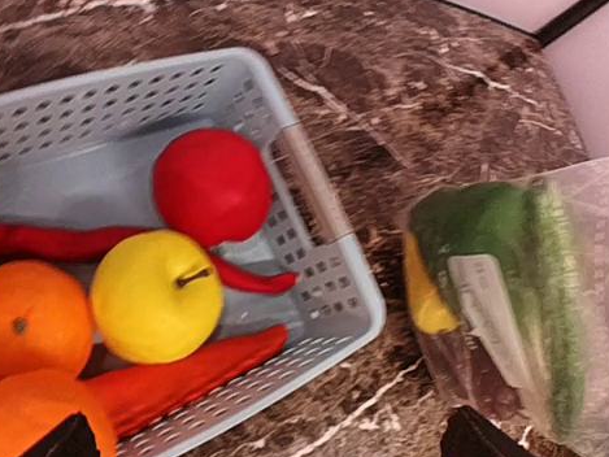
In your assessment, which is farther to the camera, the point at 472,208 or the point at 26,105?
the point at 472,208

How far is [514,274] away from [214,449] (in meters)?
0.225

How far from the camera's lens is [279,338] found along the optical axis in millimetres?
302

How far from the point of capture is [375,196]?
0.414 metres

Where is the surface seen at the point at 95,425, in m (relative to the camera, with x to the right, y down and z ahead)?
(-0.086, 0.085, 0.161)

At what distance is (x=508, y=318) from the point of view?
0.261 m

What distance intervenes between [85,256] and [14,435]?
143 millimetres

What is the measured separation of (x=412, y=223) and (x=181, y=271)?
0.180m

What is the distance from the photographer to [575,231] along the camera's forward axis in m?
0.202

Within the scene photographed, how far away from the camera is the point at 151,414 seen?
9.06 inches

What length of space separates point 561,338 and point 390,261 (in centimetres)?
18.9

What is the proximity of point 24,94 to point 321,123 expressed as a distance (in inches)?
10.52

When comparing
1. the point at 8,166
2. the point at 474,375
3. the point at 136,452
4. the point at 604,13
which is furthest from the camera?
the point at 604,13

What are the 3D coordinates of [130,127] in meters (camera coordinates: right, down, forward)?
(-0.124, -0.072, 0.296)

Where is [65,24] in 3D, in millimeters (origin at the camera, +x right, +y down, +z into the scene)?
(-200, -173, 310)

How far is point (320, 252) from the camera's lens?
294 millimetres

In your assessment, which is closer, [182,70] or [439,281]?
[182,70]

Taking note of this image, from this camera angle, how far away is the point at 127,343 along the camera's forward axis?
218 mm

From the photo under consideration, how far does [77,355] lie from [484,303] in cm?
24.5

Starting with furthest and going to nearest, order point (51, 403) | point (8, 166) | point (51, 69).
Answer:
1. point (51, 69)
2. point (8, 166)
3. point (51, 403)

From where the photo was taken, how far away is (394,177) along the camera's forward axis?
0.433 meters

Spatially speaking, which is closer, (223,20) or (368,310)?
(368,310)

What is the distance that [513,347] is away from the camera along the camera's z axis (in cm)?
26.9
